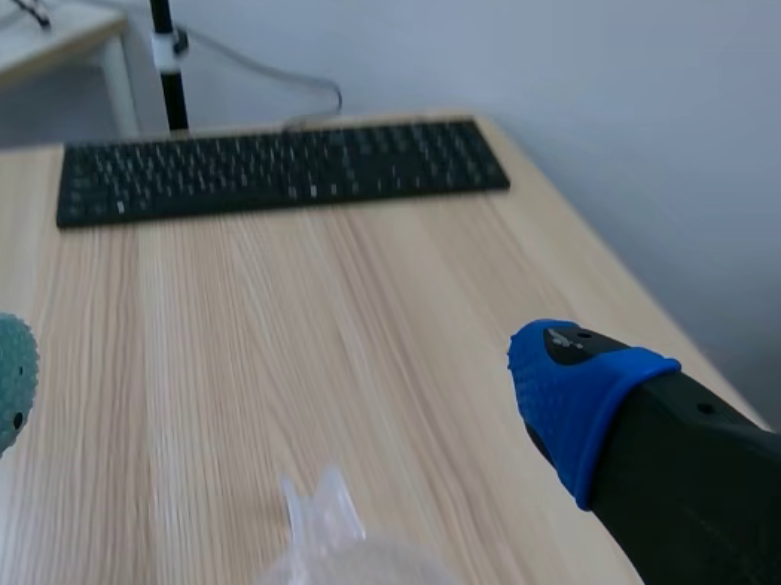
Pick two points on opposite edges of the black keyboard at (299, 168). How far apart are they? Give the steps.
Real size: about 40.9 cm
Opposite edges: (60, 187), (493, 154)
Size in the image = sqrt((493 - 60)^2 + (187 - 154)^2) = 434 px
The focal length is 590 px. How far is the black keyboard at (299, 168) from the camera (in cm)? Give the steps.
Distance from the camera = focal length * real size / size in the image = 590 * 40.9 / 434 = 55.6 cm
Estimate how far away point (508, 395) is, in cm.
39.1
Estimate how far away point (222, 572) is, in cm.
30.7
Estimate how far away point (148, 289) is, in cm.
45.2
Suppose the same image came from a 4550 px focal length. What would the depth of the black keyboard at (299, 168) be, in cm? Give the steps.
Distance from the camera = focal length * real size / size in the image = 4550 * 40.9 / 434 = 428.8 cm
